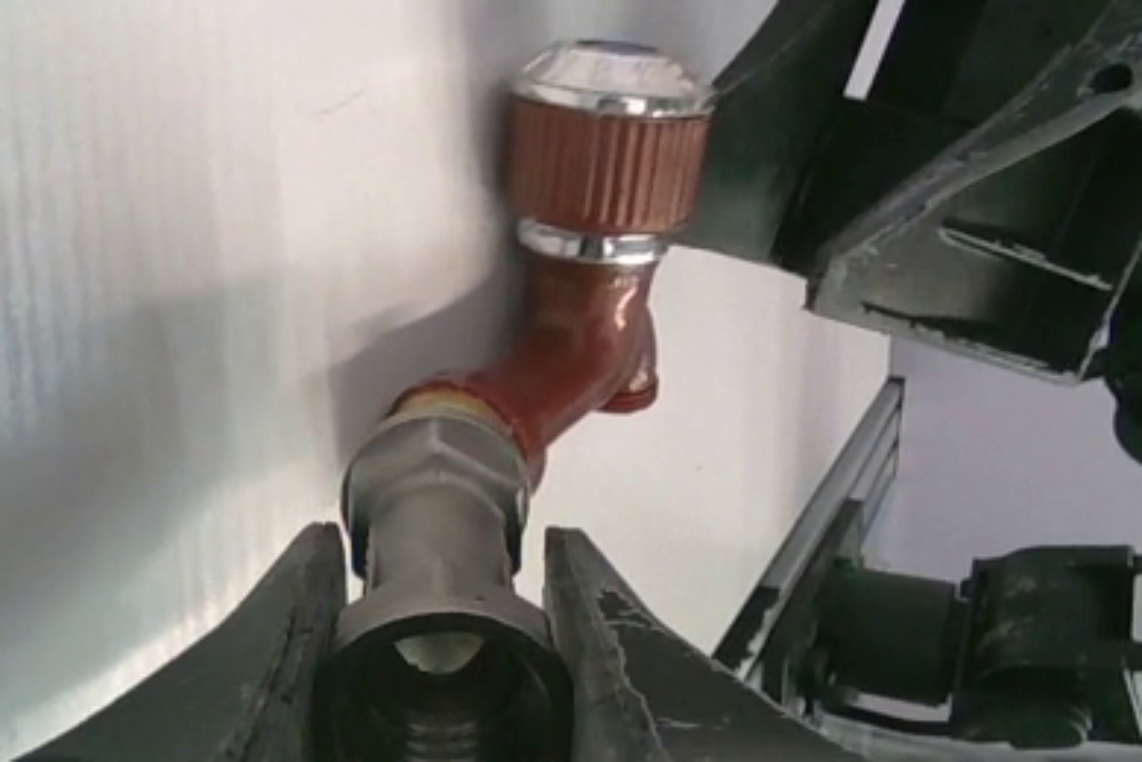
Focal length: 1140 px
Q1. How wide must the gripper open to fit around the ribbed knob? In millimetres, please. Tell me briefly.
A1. Just about 39mm.

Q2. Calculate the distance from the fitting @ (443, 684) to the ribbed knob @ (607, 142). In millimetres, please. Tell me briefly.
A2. Around 120mm, point to point.

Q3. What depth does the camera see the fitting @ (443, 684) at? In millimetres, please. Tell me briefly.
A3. Somewhere near 122mm.

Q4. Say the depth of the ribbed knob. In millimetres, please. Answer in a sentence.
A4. It's about 208mm away.

